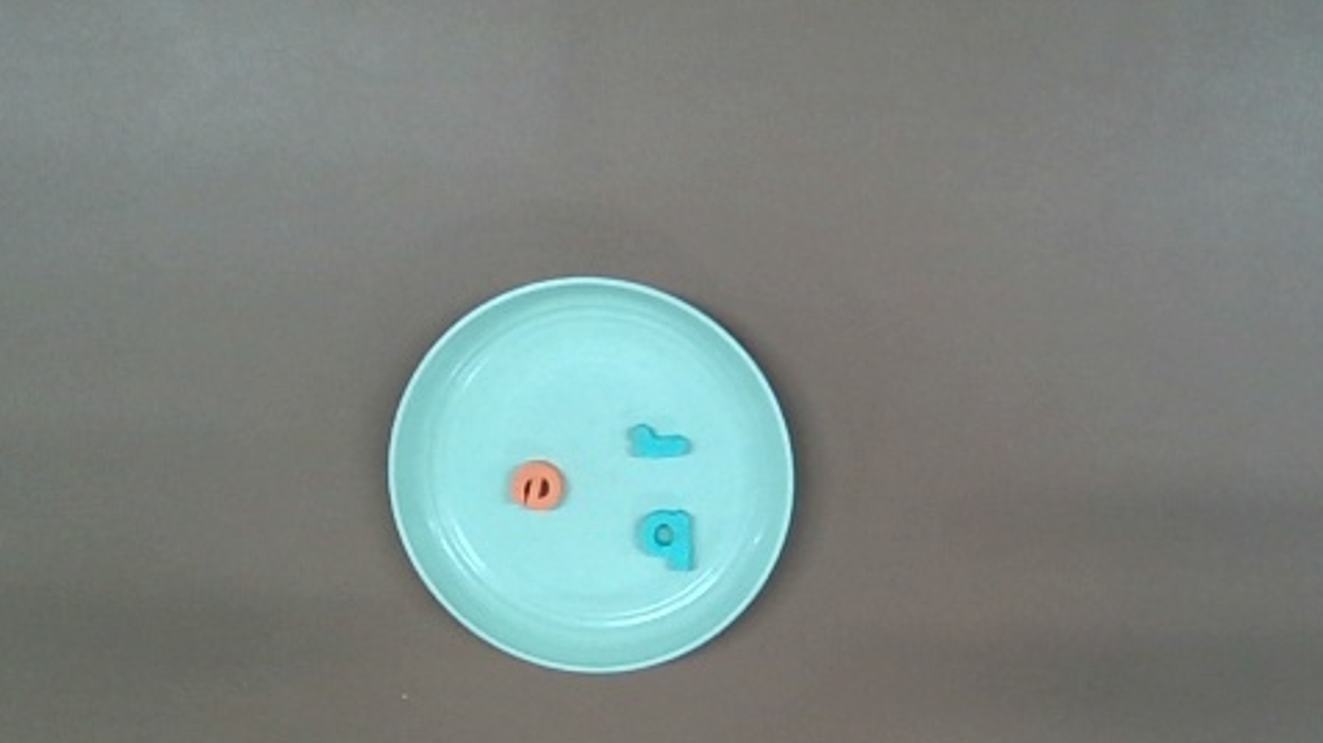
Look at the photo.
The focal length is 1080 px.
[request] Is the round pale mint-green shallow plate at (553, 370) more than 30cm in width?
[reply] No.
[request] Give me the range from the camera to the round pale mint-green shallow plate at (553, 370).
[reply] Depth: 534mm.
